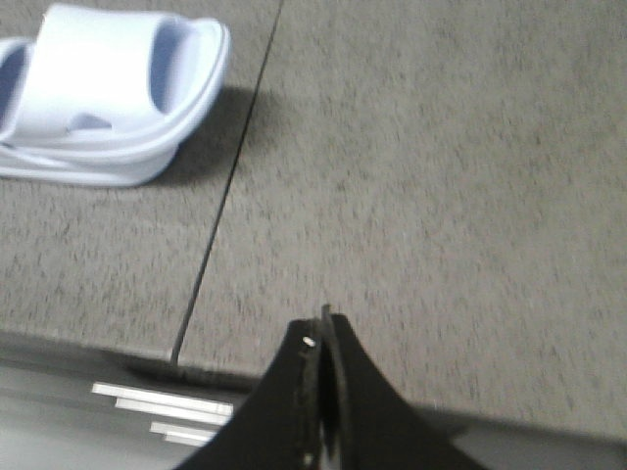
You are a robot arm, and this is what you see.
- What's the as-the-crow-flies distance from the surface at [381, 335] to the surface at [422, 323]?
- ~1.1 in.
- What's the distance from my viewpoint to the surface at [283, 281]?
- ~12.8 in.
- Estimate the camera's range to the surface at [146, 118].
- ~12.1 in.
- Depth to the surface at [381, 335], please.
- ~12.1 in.
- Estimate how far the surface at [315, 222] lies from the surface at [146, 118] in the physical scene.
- ~5.2 in.
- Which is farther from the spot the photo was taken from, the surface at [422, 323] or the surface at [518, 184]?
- The surface at [518, 184].
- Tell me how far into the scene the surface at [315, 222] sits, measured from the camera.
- ~13.8 in.
